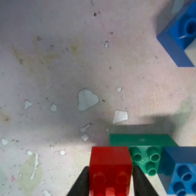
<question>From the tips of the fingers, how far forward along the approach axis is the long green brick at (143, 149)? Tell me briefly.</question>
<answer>Estimated 0.8 centimetres.</answer>
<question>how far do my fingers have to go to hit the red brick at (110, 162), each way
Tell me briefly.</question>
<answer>Looks like 0.1 centimetres to the left, 1.8 centimetres up and 0.9 centimetres back.</answer>
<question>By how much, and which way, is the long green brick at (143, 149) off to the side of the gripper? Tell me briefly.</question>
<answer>Best guess: 2.8 centimetres to the right.</answer>
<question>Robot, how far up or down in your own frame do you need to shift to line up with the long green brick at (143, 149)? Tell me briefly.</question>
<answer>1.1 centimetres up.</answer>
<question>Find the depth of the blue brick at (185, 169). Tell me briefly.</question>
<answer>8.0 centimetres, roughly.</answer>
